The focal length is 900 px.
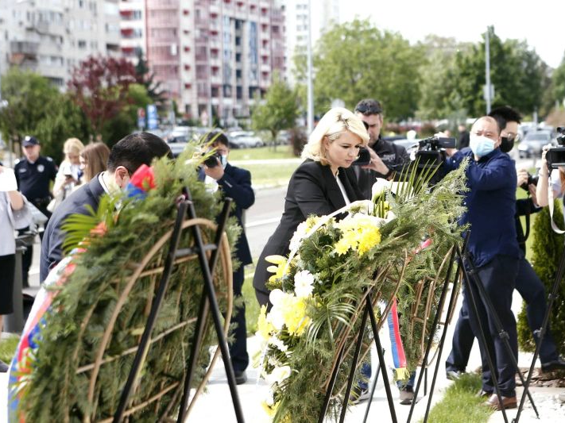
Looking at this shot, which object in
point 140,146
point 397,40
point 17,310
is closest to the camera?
point 140,146

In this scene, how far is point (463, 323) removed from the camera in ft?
22.0

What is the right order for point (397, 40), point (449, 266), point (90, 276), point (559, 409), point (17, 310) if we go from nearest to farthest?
1. point (90, 276)
2. point (449, 266)
3. point (559, 409)
4. point (17, 310)
5. point (397, 40)

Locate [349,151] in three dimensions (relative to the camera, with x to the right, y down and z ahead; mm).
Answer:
(361, -327, 4848)

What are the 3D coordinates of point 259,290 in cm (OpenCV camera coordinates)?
(-13, 43, 493)

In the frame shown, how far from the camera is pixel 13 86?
5985 centimetres

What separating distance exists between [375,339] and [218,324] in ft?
4.06

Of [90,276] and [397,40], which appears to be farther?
[397,40]

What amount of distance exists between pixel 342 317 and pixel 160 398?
1070 mm

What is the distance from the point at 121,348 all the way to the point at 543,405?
4239 millimetres

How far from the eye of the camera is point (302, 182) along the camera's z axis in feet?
15.7

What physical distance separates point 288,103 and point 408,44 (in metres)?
16.1

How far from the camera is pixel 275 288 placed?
410cm

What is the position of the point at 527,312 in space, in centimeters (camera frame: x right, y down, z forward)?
(182, 75, 665)

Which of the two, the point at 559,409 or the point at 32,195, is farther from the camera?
the point at 32,195

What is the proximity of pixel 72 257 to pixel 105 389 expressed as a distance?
1.27 ft

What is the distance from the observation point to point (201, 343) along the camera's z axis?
285cm

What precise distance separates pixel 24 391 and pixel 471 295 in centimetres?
266

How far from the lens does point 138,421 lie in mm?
2693

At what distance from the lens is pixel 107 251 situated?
2.31 meters

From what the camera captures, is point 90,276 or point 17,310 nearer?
point 90,276

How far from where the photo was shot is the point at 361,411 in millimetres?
5915

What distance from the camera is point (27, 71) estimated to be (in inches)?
2656
